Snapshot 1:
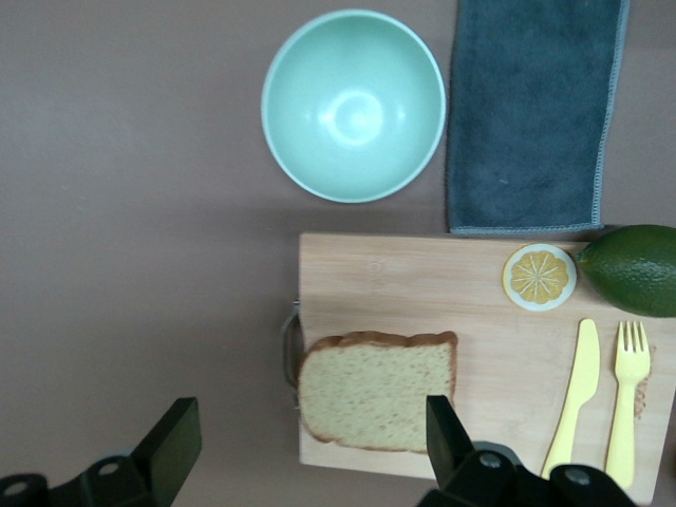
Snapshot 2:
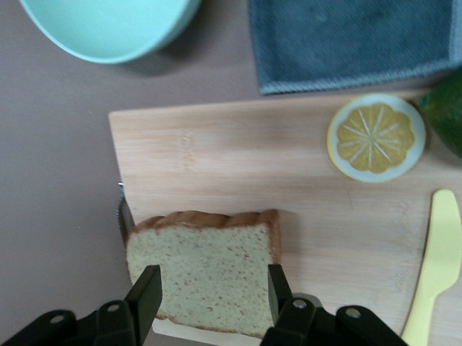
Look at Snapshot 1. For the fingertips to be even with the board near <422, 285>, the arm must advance 19.8 cm.
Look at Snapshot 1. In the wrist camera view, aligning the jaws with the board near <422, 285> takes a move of 8.5 cm to the right and 1.0 cm up.
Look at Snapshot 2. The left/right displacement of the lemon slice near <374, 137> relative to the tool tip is 10.3 cm to the right.
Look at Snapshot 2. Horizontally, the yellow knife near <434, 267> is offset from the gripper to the right.
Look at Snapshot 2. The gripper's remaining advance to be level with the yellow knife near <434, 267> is 3.0 cm.
